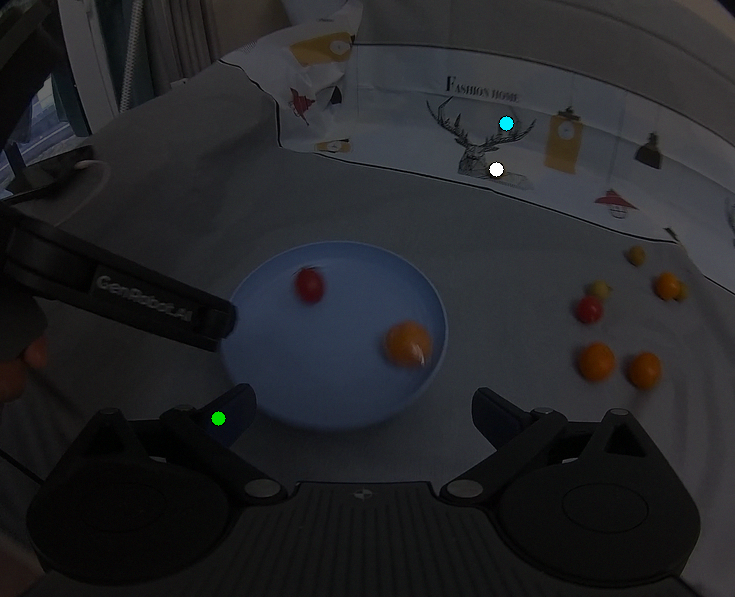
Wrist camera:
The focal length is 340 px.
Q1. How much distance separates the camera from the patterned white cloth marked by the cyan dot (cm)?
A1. 48.9

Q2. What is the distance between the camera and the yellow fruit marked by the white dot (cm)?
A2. 47.2

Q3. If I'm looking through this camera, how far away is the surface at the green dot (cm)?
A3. 9.8

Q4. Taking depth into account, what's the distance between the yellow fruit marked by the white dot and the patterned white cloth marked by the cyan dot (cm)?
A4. 10.8

